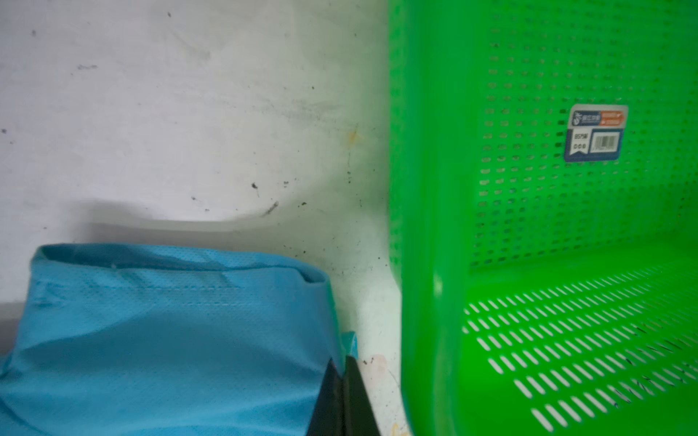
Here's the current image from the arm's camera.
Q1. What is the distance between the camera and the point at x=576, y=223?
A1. I'd estimate 187 millimeters.

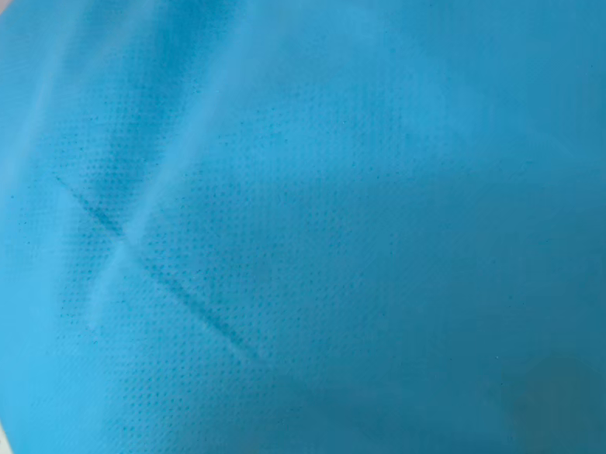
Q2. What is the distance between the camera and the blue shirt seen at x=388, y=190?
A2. I'd estimate 113 millimeters.

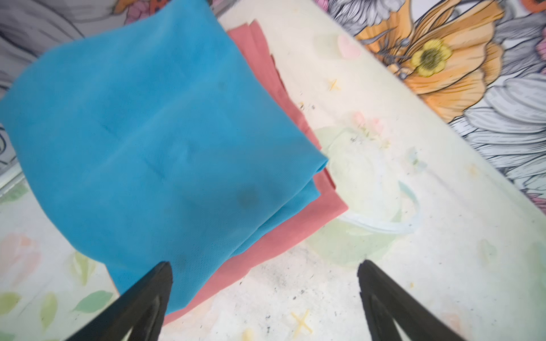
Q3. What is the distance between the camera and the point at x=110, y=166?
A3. I'd estimate 135 millimeters.

